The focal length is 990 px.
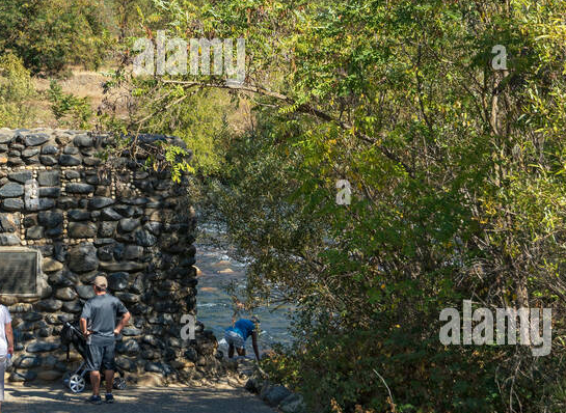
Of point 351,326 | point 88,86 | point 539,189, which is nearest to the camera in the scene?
point 539,189

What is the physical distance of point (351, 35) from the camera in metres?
10.2

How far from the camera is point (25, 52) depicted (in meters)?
47.0

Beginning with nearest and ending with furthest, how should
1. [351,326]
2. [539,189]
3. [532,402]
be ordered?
[539,189] < [532,402] < [351,326]

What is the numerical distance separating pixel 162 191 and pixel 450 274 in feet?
16.9

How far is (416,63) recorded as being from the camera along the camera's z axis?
10.1 meters

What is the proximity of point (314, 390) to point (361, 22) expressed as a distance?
3.85m

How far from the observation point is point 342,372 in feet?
34.5

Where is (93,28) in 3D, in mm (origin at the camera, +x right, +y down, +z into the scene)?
(-10104, -9506, 51549)

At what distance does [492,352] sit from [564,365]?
3.84ft

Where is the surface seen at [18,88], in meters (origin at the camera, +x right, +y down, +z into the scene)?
(-10.71, -4.74, 38.91)

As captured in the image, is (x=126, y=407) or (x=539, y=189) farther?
(x=126, y=407)

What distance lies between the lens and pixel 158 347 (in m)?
13.9

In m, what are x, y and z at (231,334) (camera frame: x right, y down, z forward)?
(-0.87, 2.10, 16.54)

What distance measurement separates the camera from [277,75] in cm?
1049

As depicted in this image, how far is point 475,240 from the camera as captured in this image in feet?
30.7

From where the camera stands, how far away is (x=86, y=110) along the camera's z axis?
1463 cm

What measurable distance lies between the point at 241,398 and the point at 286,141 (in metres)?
3.87

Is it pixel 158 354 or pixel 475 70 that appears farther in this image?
pixel 158 354

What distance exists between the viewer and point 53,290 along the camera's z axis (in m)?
13.2

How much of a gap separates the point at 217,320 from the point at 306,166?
44.1 ft

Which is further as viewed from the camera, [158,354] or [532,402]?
[158,354]

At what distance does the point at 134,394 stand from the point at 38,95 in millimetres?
29806
